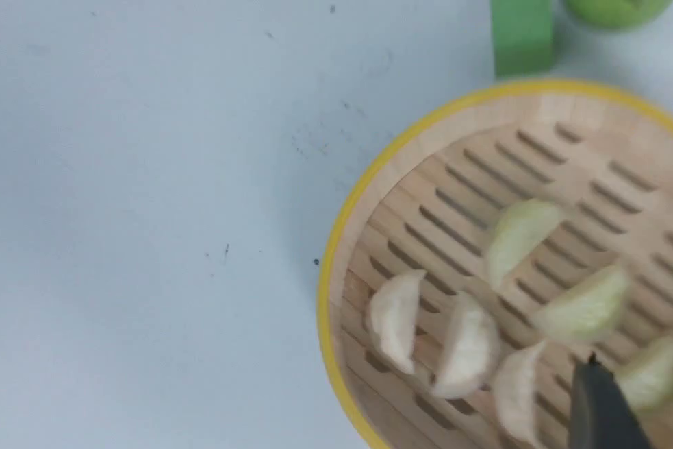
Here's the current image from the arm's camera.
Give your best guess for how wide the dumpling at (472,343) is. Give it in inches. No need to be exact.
approx. 1 in
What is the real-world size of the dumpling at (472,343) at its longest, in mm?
approx. 48 mm
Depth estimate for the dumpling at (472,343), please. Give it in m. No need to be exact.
approx. 0.32 m
